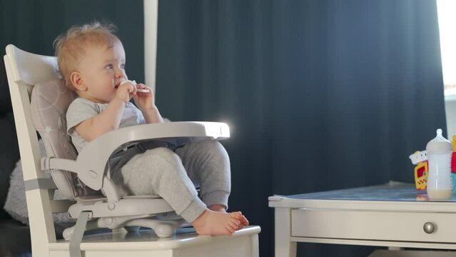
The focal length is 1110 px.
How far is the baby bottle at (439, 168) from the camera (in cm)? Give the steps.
Edges: (439, 128), (439, 200)
Actual size ≈ 17.5 cm
Size in the image = 200 - 128 = 72 px
Depth = focal length × actual size / size in the image = 1110 × 17.5 / 72 = 269.8 cm
